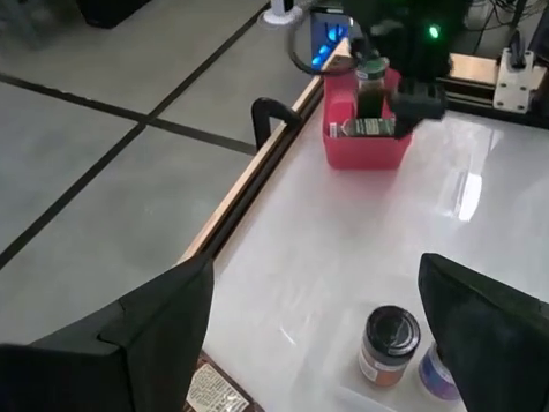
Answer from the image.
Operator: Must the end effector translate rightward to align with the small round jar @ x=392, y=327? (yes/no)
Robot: Yes.
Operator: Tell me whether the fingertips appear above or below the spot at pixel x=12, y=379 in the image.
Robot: Above.
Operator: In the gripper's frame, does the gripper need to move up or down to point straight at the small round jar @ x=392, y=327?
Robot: Down.
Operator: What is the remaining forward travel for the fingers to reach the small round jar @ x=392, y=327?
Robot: About 6.3 in.
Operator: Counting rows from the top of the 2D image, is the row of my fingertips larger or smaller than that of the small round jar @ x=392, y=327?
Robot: Smaller.
